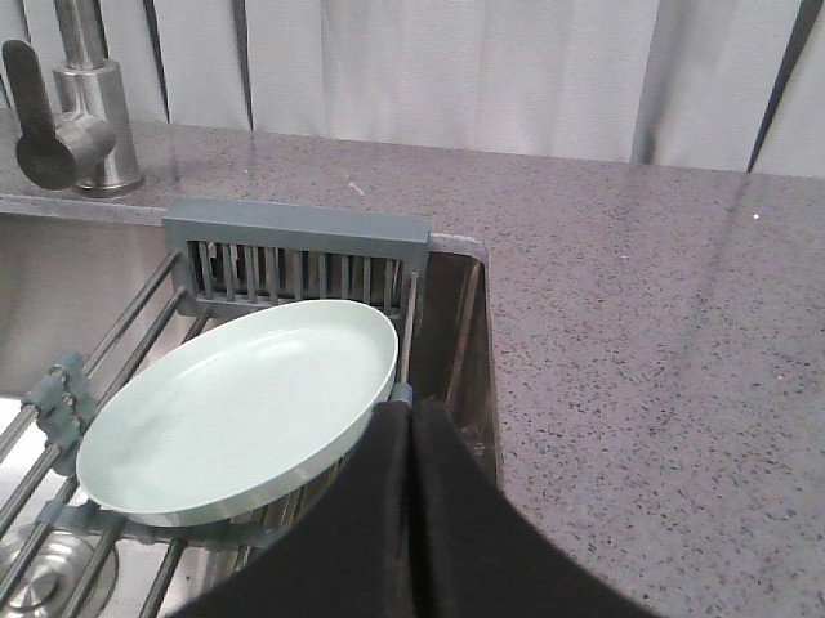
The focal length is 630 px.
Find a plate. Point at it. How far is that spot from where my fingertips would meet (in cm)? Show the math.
Where the fingertips would meet: at (412, 449), depth ≈ 12.0 cm
Plate: at (248, 411), depth ≈ 38.0 cm
Forward = object depth − fingertip depth = 38.0 − 12.0 = 26.0 cm
Right of the fingertips ≈ -9.9 cm
Down from the fingertips ≈ 4.1 cm
Straight-line distance = √(forward² + right² + down²) = √(26.0² + (-9.9)² + 4.1²) = 28.1 cm
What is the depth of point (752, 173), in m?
0.61
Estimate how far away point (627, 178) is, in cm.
58.9
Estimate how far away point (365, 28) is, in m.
0.59
